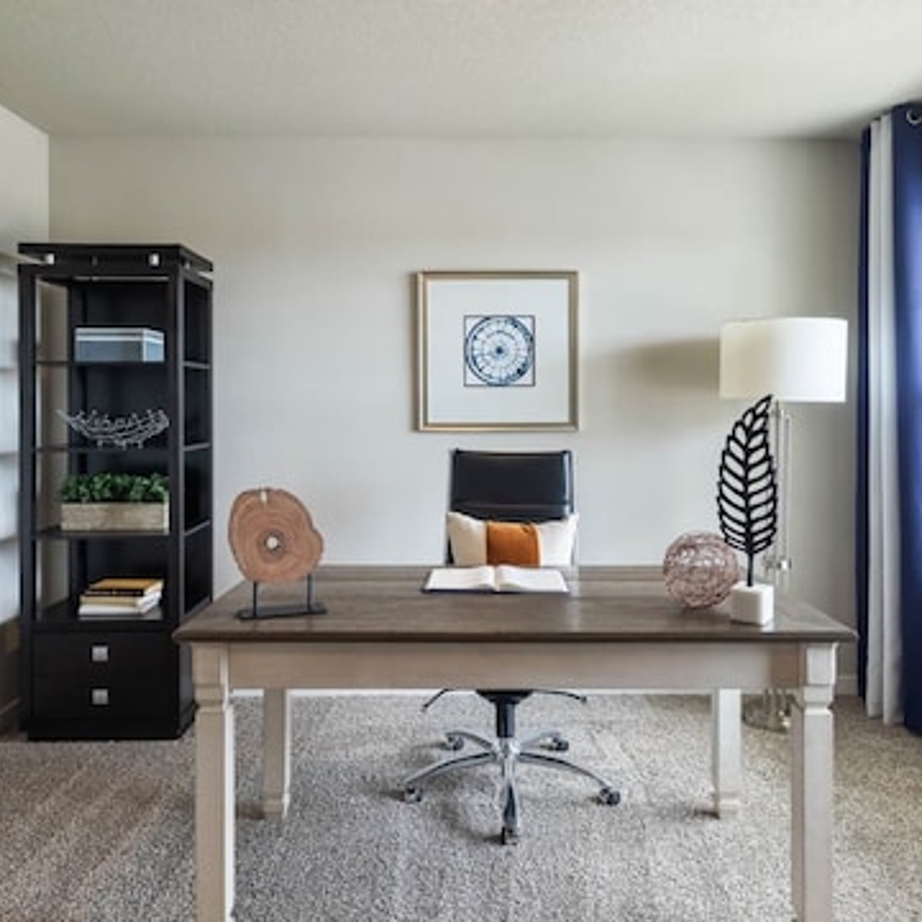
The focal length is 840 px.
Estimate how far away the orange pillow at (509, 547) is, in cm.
262.3
